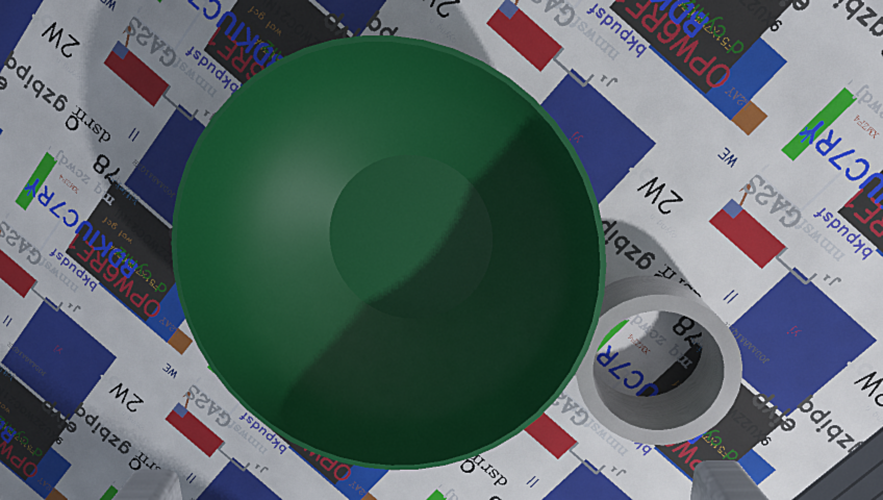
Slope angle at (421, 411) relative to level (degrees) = 61
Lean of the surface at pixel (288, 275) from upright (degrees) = 52
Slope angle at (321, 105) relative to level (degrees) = 49
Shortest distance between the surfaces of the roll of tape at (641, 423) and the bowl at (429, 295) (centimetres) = 1.4
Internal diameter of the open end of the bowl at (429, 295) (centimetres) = 23.4
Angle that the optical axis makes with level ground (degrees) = 76
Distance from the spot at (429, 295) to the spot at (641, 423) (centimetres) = 15.9
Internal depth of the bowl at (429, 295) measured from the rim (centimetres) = 8.8
